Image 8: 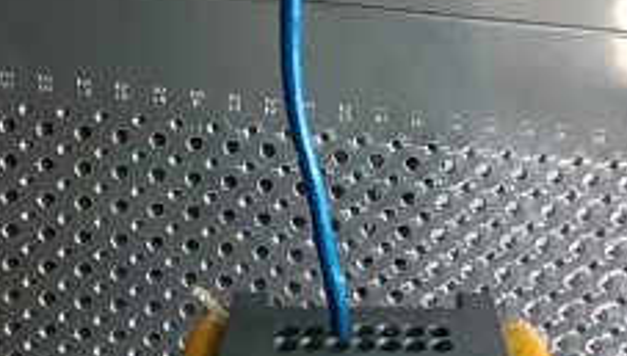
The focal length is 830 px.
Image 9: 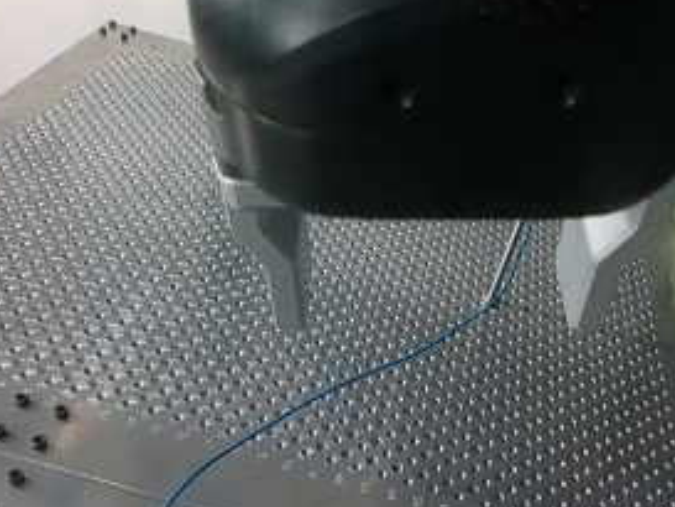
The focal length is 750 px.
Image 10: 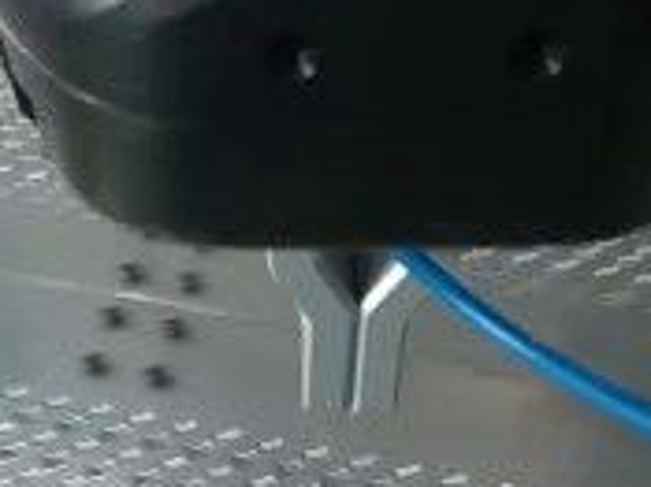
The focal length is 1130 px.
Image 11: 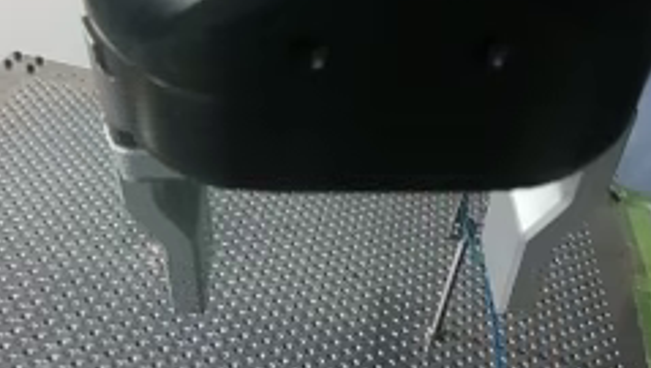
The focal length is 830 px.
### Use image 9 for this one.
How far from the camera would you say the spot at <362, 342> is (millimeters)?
670 mm

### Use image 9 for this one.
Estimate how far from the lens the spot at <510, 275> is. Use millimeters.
794 mm

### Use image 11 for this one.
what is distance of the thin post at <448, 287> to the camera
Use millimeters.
737 mm

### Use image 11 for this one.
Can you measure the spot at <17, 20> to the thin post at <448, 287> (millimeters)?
1160 mm

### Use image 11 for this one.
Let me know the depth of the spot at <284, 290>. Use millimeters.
781 mm

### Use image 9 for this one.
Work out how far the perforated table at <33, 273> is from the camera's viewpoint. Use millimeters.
670 mm

